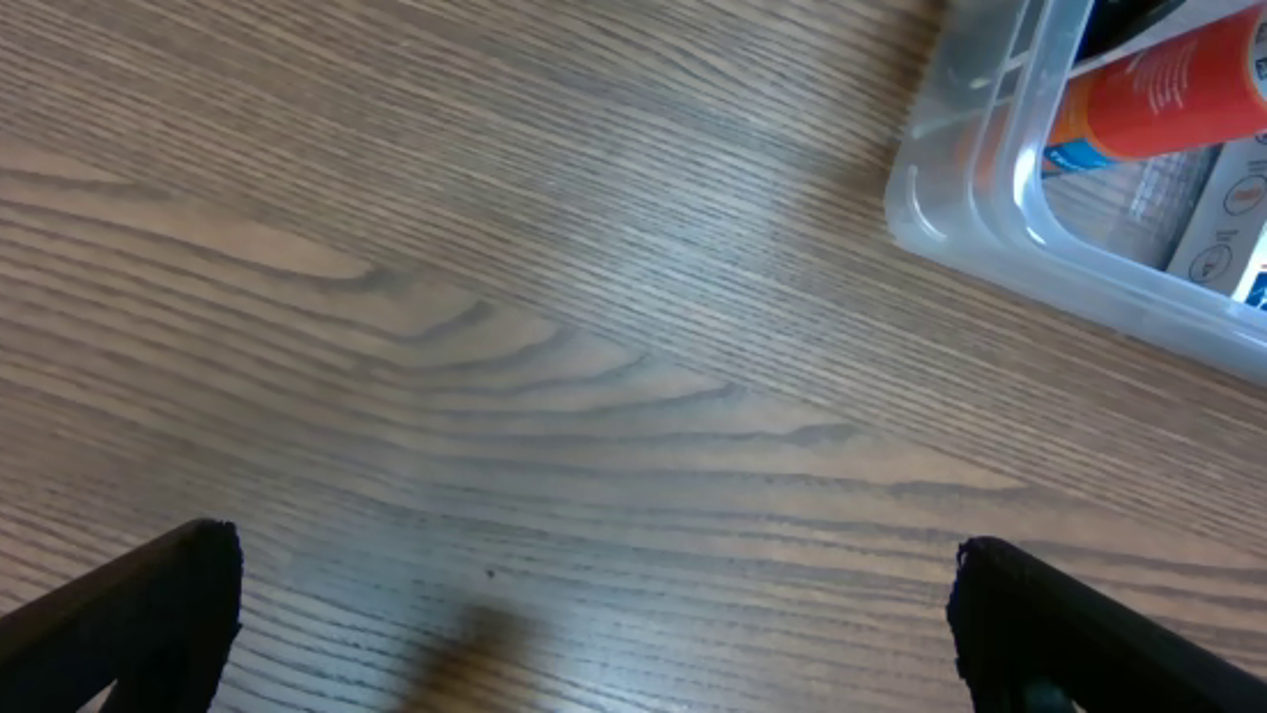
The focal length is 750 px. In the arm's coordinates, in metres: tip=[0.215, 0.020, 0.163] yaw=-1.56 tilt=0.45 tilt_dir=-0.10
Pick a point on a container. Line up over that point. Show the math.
Container: at (1022, 231)
Spot straight below the gripper: (564, 392)
Gap right in the image ≈ 0.107 m
Gap up in the image ≈ 0.051 m
Image right, in the arm's axes = (cos(yaw), sin(yaw)) = (cos(-1.56), sin(-1.56)) = (0.011, -1.000)
Image up, in the arm's axes = (-sin(yaw), cos(yaw)) = (1.000, 0.011)
Move = gap right × image right + gap up × image up = 0.107 × (0.011, -1.000) + 0.051 × (1.000, 0.011) = (0.052, -0.106) m
New position = tip + move = (0.215, 0.020) + (0.052, -0.106) = (0.267, -0.086) m
Distance to move = √(0.052² + (-0.106)²) = 0.118 m
Lined up before moving (within 0.02 m)? 0.118 ≥ 0.02, so no
